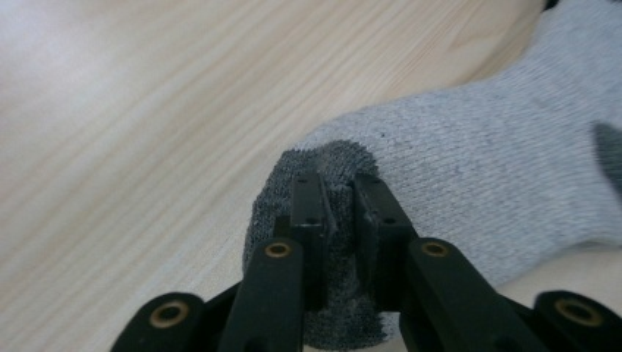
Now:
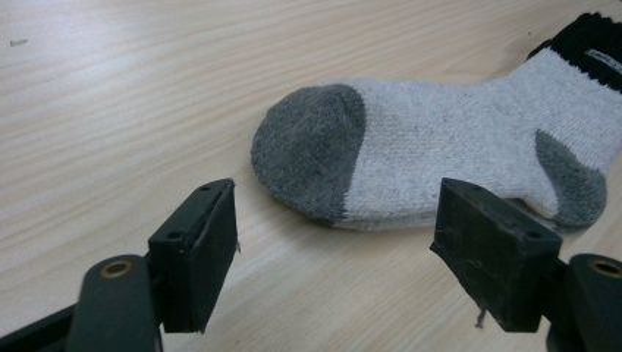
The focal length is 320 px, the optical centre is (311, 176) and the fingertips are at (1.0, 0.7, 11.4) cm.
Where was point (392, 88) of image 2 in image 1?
[410, 112]
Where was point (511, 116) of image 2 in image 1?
[559, 112]
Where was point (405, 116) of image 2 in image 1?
[440, 157]
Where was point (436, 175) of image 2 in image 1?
[487, 239]
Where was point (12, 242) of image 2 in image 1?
out of view
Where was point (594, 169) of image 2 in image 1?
out of view
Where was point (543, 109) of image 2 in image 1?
[596, 86]
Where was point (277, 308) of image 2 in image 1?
out of view
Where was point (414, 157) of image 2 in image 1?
[459, 214]
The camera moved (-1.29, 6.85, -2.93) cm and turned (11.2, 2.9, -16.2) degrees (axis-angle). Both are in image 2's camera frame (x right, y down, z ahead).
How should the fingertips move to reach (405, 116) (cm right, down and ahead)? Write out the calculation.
Match in image 1: (440, 157)
Lens distortion: small
Without the rotation = (440, 157) rotated by (-11.2, -2.9, 16.2) degrees = (415, 253)
Disparity in y = 253 − 116 = 137 px
Pixels from centre = 253 − 176 = 77 px
Depth = (focal length × move down − pixels from centre × move ahead) / disparity = (320 × 6.85 − 77 × (-2.93)) / 137 = (2192 − (-225.61)) / 137 = 2417.61 / 137 = 17.6 cm
Right of the camera = (x − centre x) × depth / focal length = (405 − 311) × 17.6 / 320 = 5.2 cm
Down from the camera = (y − centre y) × depth / focal length = (116 − 176) × 17.6 / 320 = -3.3 cm
From the fingertips = (right, down, depth) − fingertips = (5.2, -3.3, 17.6) − (1.0, 0.7, 11.4) = (4.2, -4.0, 6.2) cm
Would the fingertips close on that exact spot? no
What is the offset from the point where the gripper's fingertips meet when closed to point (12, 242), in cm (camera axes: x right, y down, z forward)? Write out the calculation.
Match in image 1: out of view, so can't triangulate
Depth ≈ 13.3 cm
Right of the camera ≈ -12.6 cm
Down from the camera ≈ 2.8 cm
From the fingertips = (right, down, depth) − fingertips = (-12.6, 2.8, 13.3) − (1.0, 0.7, 11.4) = (-13.6, 2.1, 1.9) cm
Would the fingertips close on that exact spot? no
